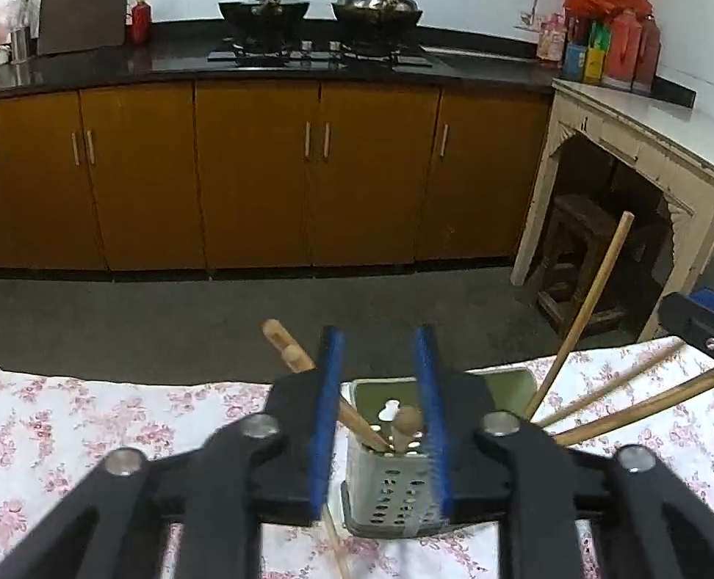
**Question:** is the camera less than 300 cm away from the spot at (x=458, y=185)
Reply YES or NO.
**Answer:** YES

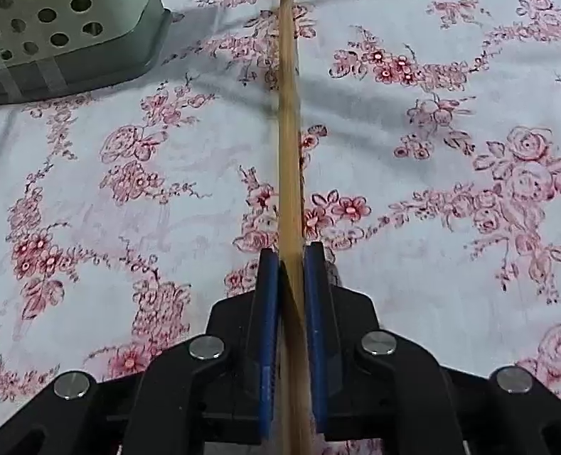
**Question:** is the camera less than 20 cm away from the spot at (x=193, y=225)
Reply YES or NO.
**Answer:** YES

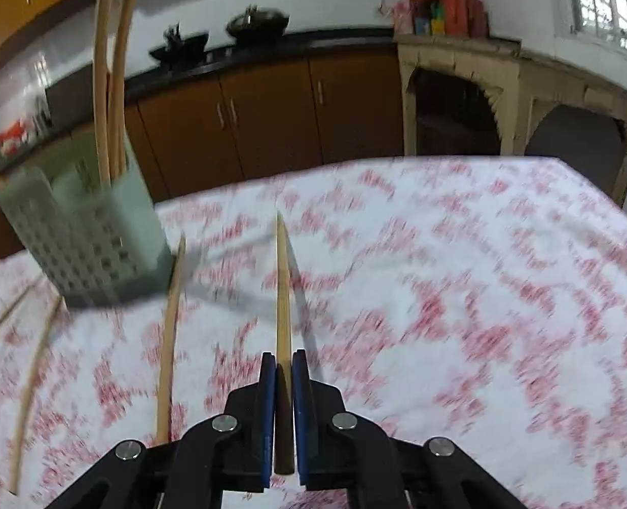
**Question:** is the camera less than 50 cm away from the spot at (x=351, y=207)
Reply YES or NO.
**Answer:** YES

